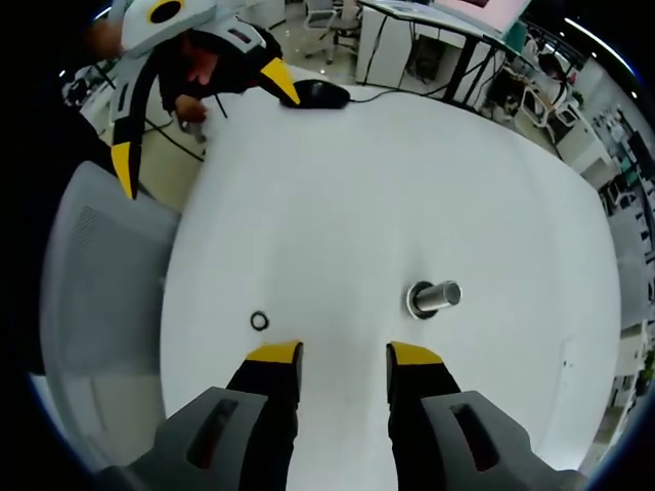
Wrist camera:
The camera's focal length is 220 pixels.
Looking at this photo, is point <394, 143> farther from the camera than point <230, 288>?
A. Yes
B. No
Answer: A. Yes
Nearer to camera: point <204, 304>, or point <192, 114>?
A. point <192, 114>
B. point <204, 304>
Answer: B. point <204, 304>
Give me the range from the camera to point <334, 225>.
A. 9 inches
B. 3 inches
C. 5 inches
Answer: A. 9 inches
depth of point <308, 81>
A. 7 inches
B. 10 inches
Answer: B. 10 inches
how far away is point <476, 126> from the camera in this shot
A. 6 inches
B. 11 inches
Answer: B. 11 inches
Point <334, 225> from point <394, 143>, distance?
A. 6 inches
B. 4 inches
Answer: A. 6 inches
Point <204, 304> to point <192, 114>, how far?
A. 17 inches
B. 51 inches
C. 29 inches
Answer: C. 29 inches
